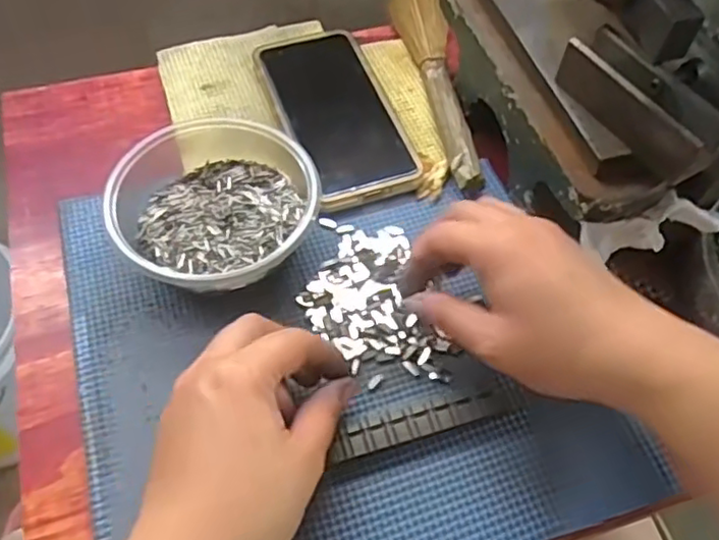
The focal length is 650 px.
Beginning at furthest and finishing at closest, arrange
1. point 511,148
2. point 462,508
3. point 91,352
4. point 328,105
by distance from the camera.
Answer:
point 328,105 > point 511,148 > point 91,352 > point 462,508

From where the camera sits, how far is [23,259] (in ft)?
1.314

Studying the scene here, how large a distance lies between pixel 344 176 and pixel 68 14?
456 mm

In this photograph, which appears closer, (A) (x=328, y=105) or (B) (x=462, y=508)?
(B) (x=462, y=508)

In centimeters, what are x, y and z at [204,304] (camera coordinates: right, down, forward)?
(-8.9, 2.0, 37.6)

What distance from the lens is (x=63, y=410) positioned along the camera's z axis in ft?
1.151

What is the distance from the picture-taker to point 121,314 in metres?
0.371

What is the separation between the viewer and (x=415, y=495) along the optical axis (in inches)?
12.54

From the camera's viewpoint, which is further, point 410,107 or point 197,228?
point 410,107

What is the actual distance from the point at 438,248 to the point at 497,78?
14.5 centimetres

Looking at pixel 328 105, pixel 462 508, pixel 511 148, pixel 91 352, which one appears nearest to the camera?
pixel 462 508

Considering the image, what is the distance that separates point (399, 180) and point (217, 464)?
0.228 m

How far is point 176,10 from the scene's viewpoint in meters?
0.673

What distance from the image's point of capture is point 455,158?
1.353ft

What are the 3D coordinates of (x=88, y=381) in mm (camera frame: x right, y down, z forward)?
(-144, 59, 347)

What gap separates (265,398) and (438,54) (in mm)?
316

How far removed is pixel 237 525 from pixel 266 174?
217 mm

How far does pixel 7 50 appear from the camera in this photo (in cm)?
70.4

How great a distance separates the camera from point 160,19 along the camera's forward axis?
679mm

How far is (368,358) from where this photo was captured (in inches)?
14.04

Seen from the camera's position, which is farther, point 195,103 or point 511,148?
point 195,103

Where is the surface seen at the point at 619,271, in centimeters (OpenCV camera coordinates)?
(16.1, 0.1, 40.4)

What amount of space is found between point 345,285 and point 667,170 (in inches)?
7.07
